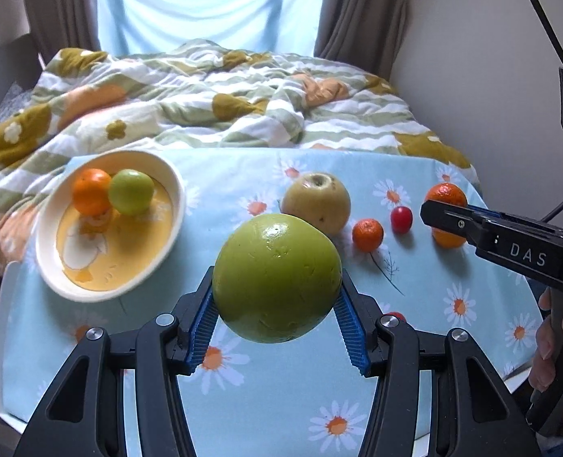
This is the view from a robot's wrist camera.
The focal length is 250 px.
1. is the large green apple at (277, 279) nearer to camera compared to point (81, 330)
yep
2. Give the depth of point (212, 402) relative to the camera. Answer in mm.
170 mm
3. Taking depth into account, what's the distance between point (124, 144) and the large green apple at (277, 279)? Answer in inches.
27 in
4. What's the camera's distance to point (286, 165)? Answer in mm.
331 mm
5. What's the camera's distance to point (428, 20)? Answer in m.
0.70 m
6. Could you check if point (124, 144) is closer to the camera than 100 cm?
yep
